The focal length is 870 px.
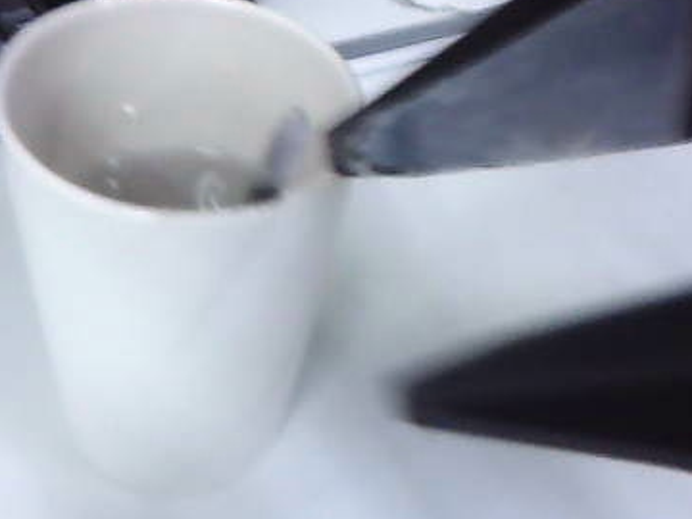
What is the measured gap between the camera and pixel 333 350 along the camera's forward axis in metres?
0.302

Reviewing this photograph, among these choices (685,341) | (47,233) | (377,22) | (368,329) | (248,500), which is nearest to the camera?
(685,341)

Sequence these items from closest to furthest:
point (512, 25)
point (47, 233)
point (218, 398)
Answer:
1. point (512, 25)
2. point (47, 233)
3. point (218, 398)

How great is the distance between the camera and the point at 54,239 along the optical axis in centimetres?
18.3

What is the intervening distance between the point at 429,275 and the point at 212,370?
0.141 m

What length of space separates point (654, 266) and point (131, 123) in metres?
0.221

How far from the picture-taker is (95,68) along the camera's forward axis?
0.225 meters

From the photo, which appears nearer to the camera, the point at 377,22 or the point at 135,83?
the point at 135,83

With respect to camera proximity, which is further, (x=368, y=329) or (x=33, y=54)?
(x=368, y=329)

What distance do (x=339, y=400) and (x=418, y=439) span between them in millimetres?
28

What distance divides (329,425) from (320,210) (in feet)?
0.370

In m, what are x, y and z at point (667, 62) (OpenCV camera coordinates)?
(0.057, -0.035, 0.161)

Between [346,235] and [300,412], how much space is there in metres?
0.086

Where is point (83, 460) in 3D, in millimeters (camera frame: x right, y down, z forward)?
(-79, 61, 259)

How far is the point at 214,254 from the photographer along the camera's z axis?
0.588 feet

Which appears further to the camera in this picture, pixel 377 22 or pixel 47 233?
pixel 377 22

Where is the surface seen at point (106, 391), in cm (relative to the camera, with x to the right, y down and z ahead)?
(-6.2, 3.4, 22.1)

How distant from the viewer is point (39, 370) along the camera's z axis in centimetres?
27.8

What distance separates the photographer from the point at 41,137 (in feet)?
0.672

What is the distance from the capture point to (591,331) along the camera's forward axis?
115 mm

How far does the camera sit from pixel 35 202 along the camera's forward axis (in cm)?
17.9

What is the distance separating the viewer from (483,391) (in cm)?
11.5
